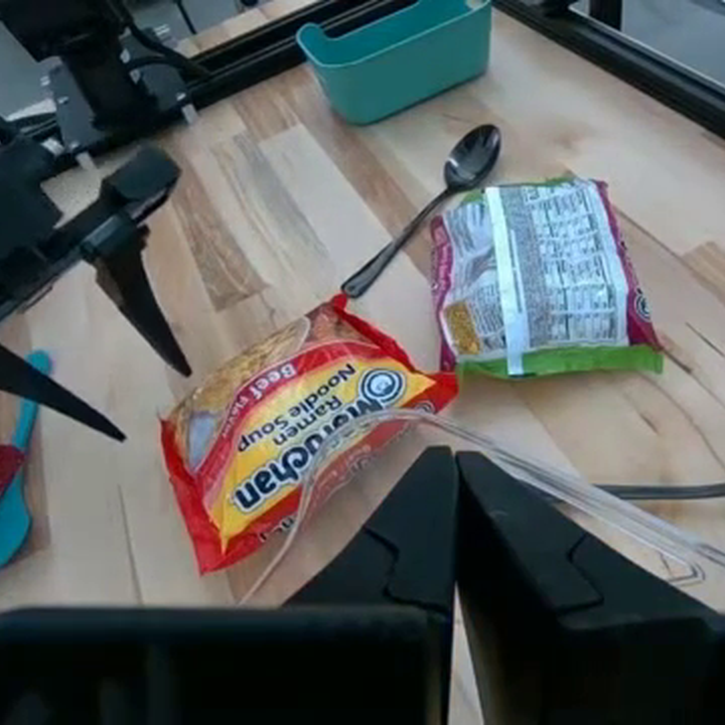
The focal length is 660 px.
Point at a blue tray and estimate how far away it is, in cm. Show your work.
Location: (415, 53)
Opposite edges: (319, 78), (488, 41)
Size in the image = sqrt((488 - 319)^2 + (78 - 41)^2) = 173 px
Physical size ≈ 14.2 cm
Depth = focal length * physical size / size in the image = 660 * 14.2 / 173 = 54.2 cm
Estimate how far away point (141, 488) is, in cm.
36.8
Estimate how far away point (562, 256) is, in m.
0.345
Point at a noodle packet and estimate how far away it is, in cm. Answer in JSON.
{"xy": [540, 299], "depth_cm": 33.1}
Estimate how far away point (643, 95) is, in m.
0.493
